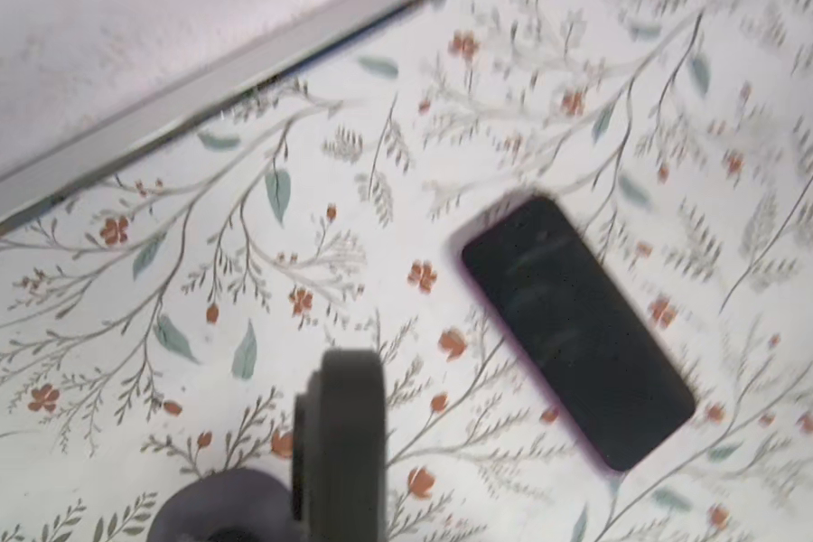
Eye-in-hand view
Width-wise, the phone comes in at 6.5cm.
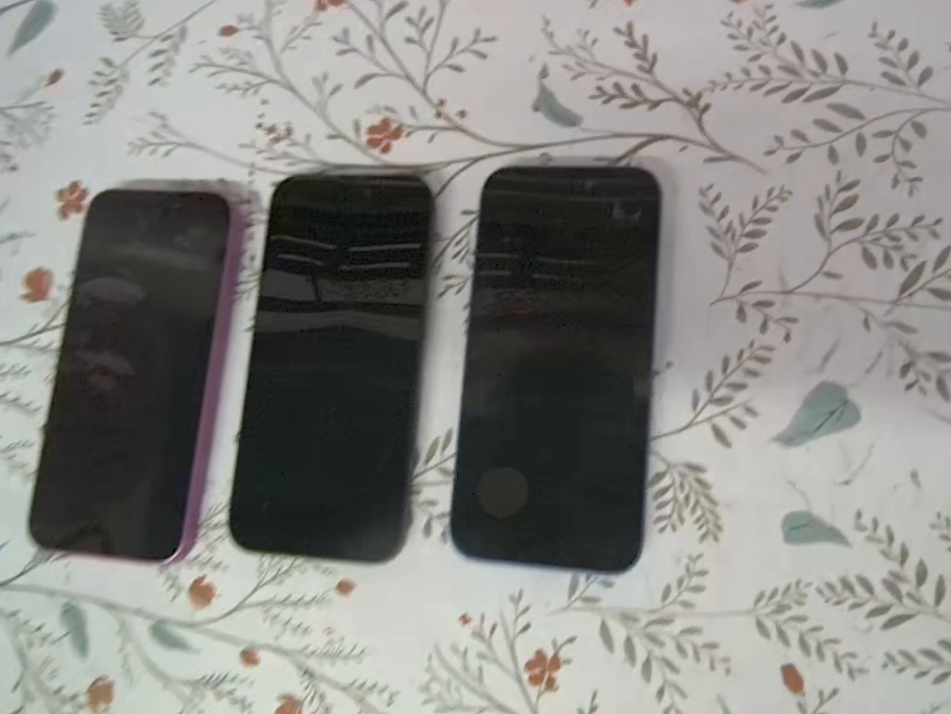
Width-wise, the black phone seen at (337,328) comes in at 6.9cm.
